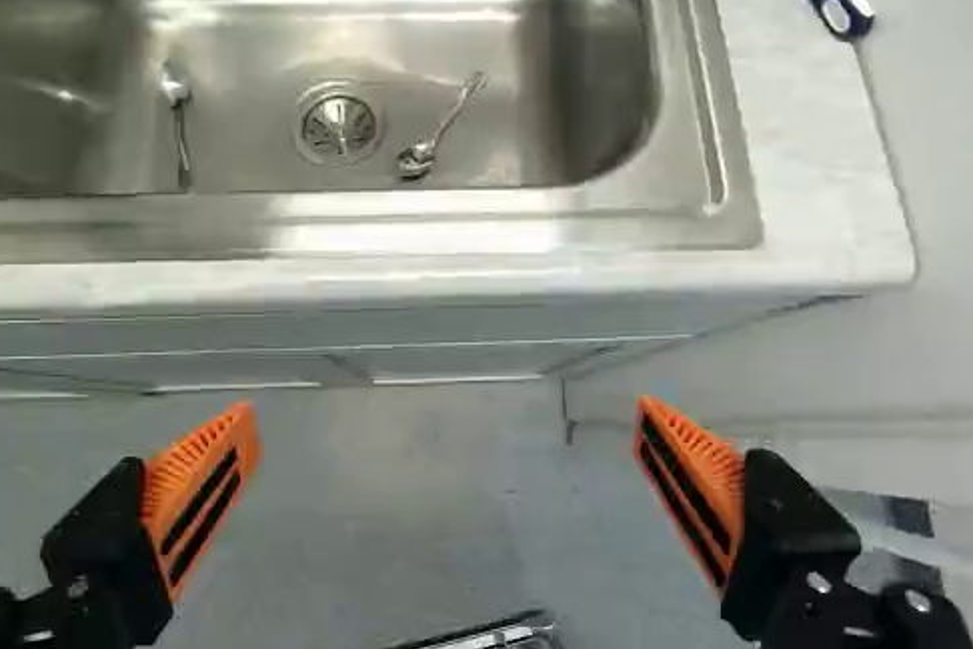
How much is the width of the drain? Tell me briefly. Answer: Just about 3.8 in.
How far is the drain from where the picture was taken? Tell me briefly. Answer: 21.8 in, roughly.
